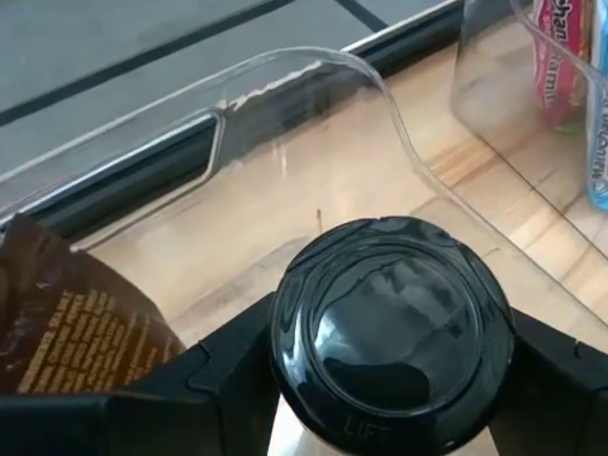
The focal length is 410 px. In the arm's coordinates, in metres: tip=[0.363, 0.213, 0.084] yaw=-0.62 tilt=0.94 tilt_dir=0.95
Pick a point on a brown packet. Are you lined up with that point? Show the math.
Brown packet: pixel (41, 322)
Going straight down, the gripper lands at: (378, 303)
Error right in the image ≈ -0.072 m
Error up in the image ≈ -0.013 m
Image right, in the arm's axes = (cos(yaw), sin(yaw)) = (cos(-0.62), sin(-0.62)) = (0.814, -0.581)
Image up, in the arm's axes = (-sin(yaw), cos(yaw)) = (0.581, 0.814)
Move = error right × image right + error up × image up = -0.072 × (0.814, -0.581) + (-0.013) × (0.581, 0.814) = (-0.066, 0.031) m
Goal = tip + move = (0.363, 0.213) + (-0.066, 0.031) = (0.297, 0.244) m
Length of the move = √((-0.066)² + 0.031²) = 0.073 m
Lined up (within 0.02 m)? 0.073 ≥ 0.02, so no
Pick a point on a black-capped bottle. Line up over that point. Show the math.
Black-capped bottle: pixel (392, 322)
Going straight down, the gripper lands at: (378, 303)
Error right in the image ≈ 0.000 m
Error up in the image ≈ -0.017 m
Image right, in the arm's axes = (cos(yaw), sin(yaw)) = (cos(-0.62), sin(-0.62)) = (0.814, -0.581)
Image up, in the arm's axes = (-sin(yaw), cos(yaw)) = (0.581, 0.814)
Move = error right × image right + error up × image up = 0.000 × (0.814, -0.581) + (-0.017) × (0.581, 0.814) = (-0.010, -0.014) m
Goal = tip + move = (0.363, 0.213) + (-0.010, -0.014) = (0.353, 0.199) m
Length of the move = √((-0.010)² + (-0.014)²) = 0.017 m
Lined up before moving (within 0.02 m)? 0.017 < 0.02, so yes
